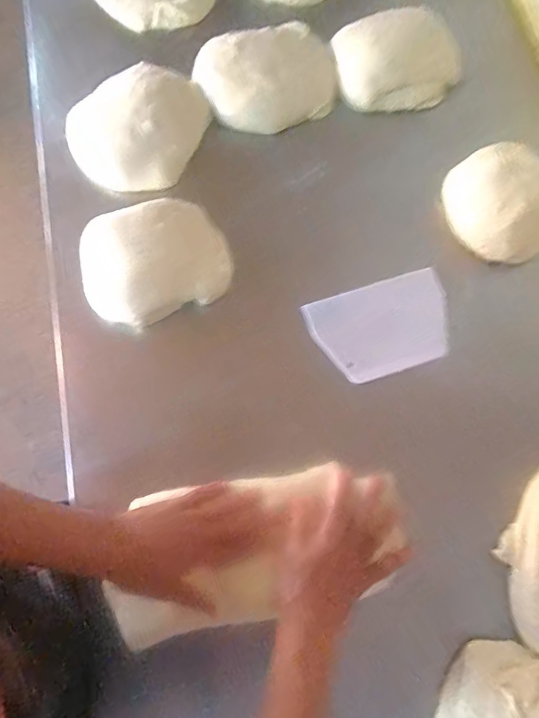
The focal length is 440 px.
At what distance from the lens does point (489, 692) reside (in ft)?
1.513

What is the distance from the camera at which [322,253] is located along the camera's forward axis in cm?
63.6

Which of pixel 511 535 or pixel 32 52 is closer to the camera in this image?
pixel 511 535

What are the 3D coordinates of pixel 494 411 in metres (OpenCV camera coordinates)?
(0.363, 0.085, 0.706)

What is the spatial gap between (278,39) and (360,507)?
65.8cm

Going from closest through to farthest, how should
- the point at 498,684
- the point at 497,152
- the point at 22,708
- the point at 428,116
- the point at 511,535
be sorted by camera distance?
the point at 22,708, the point at 498,684, the point at 511,535, the point at 497,152, the point at 428,116

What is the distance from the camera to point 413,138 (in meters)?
0.659

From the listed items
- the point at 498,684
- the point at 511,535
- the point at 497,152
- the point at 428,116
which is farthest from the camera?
the point at 428,116

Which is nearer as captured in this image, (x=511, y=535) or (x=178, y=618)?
(x=178, y=618)

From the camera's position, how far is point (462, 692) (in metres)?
0.475

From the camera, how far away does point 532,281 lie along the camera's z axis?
640 millimetres

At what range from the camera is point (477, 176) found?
1.957ft

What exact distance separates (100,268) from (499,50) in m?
0.749

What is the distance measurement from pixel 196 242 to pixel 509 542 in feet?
1.760

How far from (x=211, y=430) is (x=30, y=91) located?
59.8cm

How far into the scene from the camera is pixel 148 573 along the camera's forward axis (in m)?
0.458

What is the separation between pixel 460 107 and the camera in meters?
0.671

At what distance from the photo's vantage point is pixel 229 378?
2.055 ft

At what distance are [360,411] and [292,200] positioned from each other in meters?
0.340

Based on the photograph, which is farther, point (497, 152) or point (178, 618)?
point (497, 152)

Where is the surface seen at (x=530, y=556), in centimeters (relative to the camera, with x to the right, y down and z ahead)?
(30.8, 23.3, 51.6)

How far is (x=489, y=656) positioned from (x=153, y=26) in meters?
0.970

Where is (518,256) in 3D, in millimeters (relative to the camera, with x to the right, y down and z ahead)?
(347, -142, 608)
